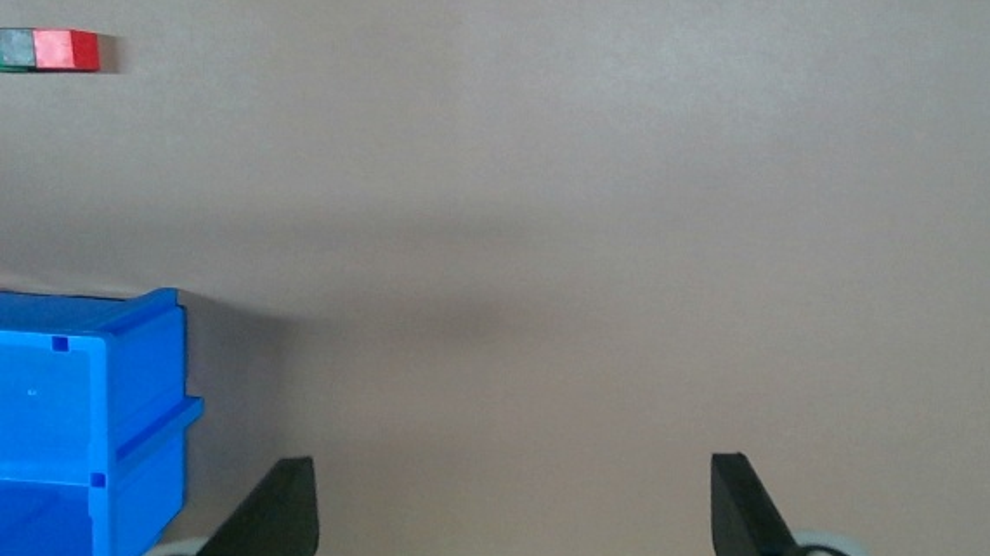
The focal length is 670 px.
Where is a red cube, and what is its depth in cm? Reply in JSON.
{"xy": [71, 51], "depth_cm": 61.9}
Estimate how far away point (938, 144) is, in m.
0.648
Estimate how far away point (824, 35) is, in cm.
63.6
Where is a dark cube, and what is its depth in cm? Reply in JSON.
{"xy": [16, 51], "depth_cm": 61.1}
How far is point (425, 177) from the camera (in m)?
0.665
